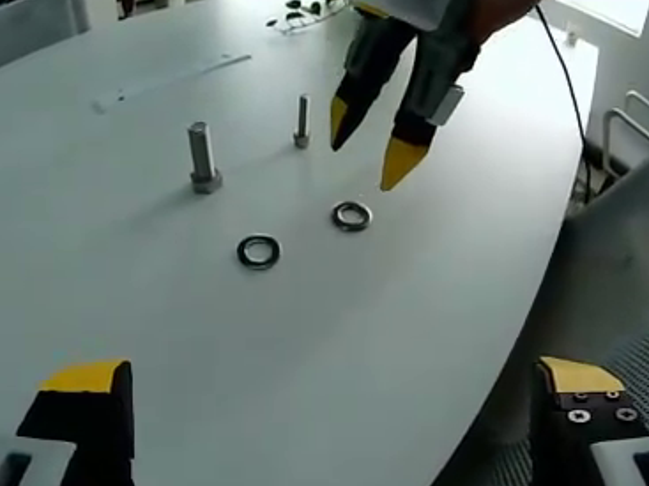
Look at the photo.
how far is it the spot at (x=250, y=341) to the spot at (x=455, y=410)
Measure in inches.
5.6 inches
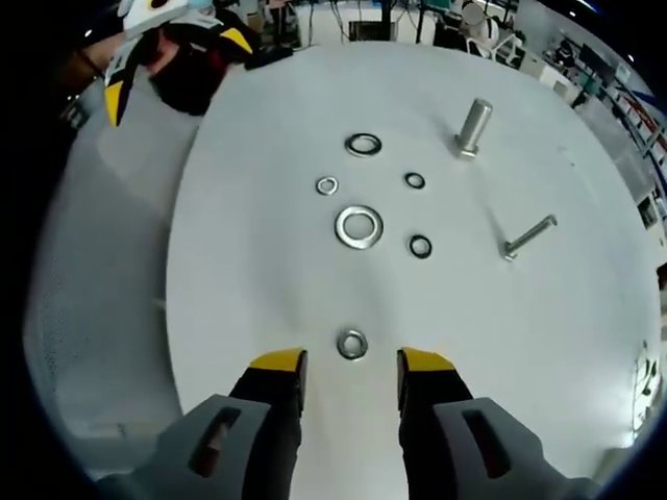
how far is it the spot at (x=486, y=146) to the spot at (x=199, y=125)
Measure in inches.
14.9 inches
